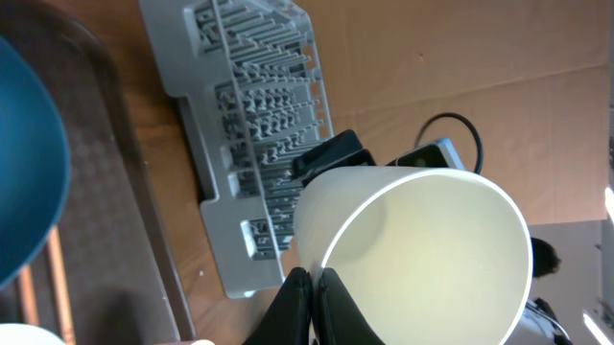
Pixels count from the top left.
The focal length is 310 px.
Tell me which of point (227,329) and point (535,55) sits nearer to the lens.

point (227,329)

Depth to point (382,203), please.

154 millimetres

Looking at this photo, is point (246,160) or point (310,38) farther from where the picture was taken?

point (310,38)

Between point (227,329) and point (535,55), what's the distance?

914 millimetres

